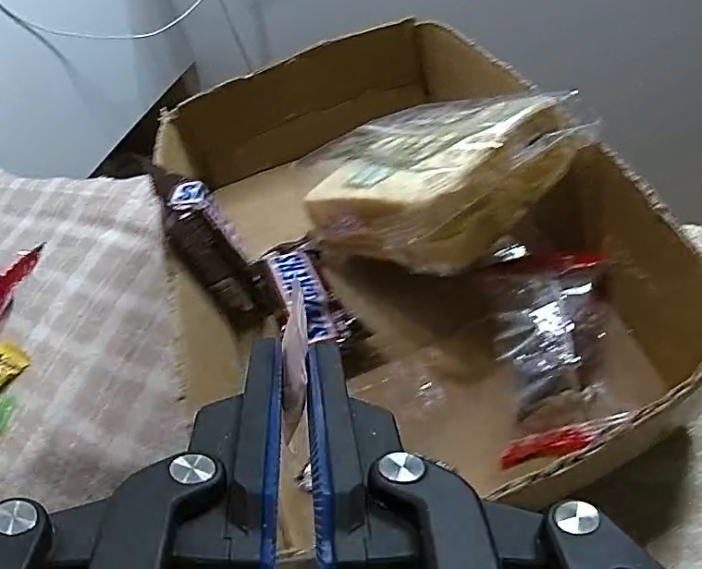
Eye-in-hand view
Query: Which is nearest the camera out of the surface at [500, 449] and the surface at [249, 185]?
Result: The surface at [500, 449].
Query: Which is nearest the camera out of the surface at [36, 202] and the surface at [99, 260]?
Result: The surface at [99, 260].
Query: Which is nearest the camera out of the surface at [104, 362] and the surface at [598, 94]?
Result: The surface at [104, 362].
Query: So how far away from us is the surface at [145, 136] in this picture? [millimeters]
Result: 805 millimetres.
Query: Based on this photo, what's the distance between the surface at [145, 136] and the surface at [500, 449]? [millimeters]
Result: 763 millimetres.
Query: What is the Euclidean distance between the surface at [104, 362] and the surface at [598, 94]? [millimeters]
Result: 608 millimetres.
